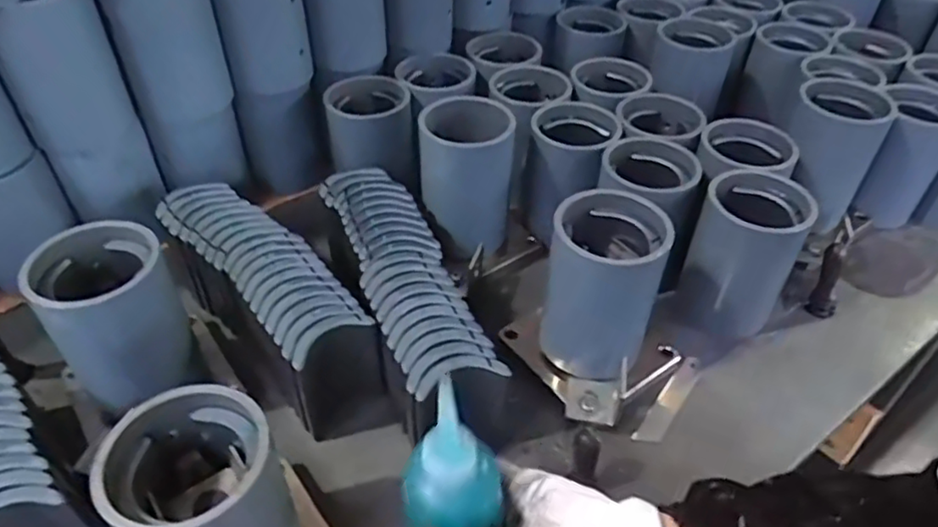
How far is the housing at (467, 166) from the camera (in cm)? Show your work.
Endpoints: (467, 95), (467, 256)
Real size: about 14.5 cm
Size in pixels = 256 - 95 = 161 px
Focal length: about 650 px
Distance from the camera = focal length * real size / size in pixels = 650 * 14.5 / 161 = 58.5 cm
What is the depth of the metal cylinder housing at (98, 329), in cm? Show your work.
Endpoints: (72, 227), (147, 398)
Real size: about 13.0 cm
Size in pixels = sqrt((147 - 72)^2 + (398 - 227)^2) = 187 px
Distance from the camera = focal length * real size / size in pixels = 650 * 13.0 / 187 = 45.2 cm
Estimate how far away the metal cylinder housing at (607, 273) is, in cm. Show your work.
Endpoints: (618, 190), (595, 381)
Real size: about 14.6 cm
Size in pixels = sqrt((618 - 595)^2 + (381 - 190)^2) = 192 px
Distance from the camera = focal length * real size / size in pixels = 650 * 14.6 / 192 = 49.4 cm
